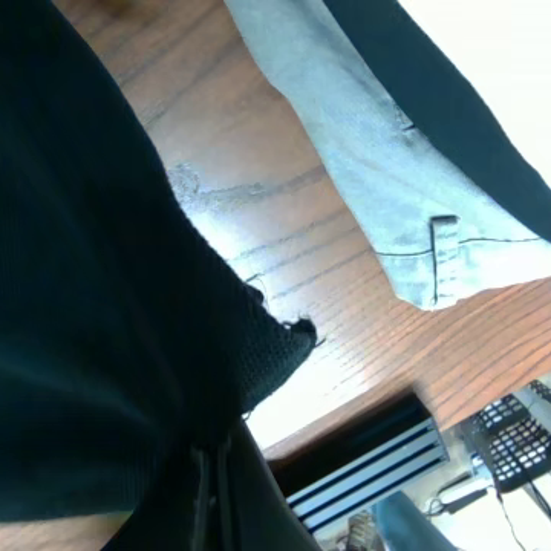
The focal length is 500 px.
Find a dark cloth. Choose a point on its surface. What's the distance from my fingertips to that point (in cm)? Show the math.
Where the fingertips would meet: at (211, 455), depth ≈ 9.5 cm
Dark cloth: at (433, 92), depth ≈ 15.8 cm
Forward = object depth − fingertip depth = 15.8 − 9.5 = 6.3 cm
Right of the fingertips ≈ 7.1 cm
Down from the fingertips ≈ -9.3 cm
Straight-line distance = √(forward² + right² + down²) = √(6.3² + 7.1² + (-9.3)²) = 13.3 cm
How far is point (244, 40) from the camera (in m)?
0.168
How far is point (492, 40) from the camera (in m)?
0.144
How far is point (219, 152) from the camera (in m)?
0.188
